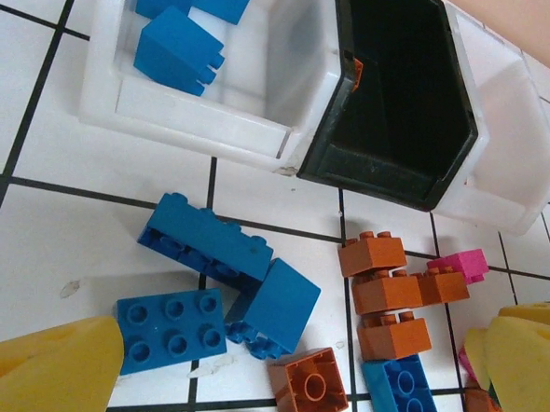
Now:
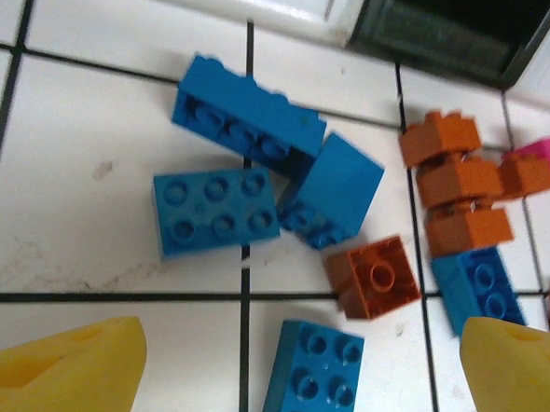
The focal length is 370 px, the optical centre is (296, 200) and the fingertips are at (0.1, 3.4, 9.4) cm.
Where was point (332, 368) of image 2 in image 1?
out of view
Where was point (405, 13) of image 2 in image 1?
[344, 155]
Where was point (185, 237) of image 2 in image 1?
[141, 357]
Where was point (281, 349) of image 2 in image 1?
out of view
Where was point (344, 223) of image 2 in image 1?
[282, 342]
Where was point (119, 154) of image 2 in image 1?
[87, 273]
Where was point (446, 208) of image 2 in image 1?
[376, 316]
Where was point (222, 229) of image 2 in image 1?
[175, 349]
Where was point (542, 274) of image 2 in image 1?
[460, 372]
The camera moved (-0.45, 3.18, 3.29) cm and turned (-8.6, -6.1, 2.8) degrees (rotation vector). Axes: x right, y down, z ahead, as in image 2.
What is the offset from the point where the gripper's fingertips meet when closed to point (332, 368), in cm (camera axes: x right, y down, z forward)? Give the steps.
Same point in image 1: out of view, so can't triangulate
Estimated depth ≈ 15.0 cm
Right of the camera = (x - centre x) × depth / focal length = (332 - 296) × 15.0 / 370 = 1.5 cm
Down from the camera = (y - centre y) × depth / focal length = (368 - 200) × 15.0 / 370 = 6.8 cm
From the fingertips = (right, down, depth) - fingertips = (1.5, 6.8, 15.0) - (0.1, 3.4, 9.4) = (1.4, 3.4, 5.6) cm
Between the fingers? no
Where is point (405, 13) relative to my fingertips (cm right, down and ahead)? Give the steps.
Same point in image 1: (344, 155)
Lens distortion: small
Without the rotation = (344, 155) rotated by (8.6, 6.1, -2.8) degrees = (383, 92)
Disparity in y = 92 - 13 = 79 px
Pixels from centre = 92 - 200 = -108 px
Depth = (focal length × move down - pixels from centre × move ahead) / disparity = (370 × 3.18 - (-108) × 3.29) / 79 = (1176.6 - (-355.32)) / 79 = 1531.92 / 79 = 19.4 cm
Right of the camera ≈ 5.8 cm
Down from the camera ≈ -9.9 cm
From the fingertips = (right, down, depth) - fingertips = (5.8, -9.9, 19.4) - (0.1, 3.4, 9.4) = (5.7, -13.3, 10.0) cm
Between the fingers? no
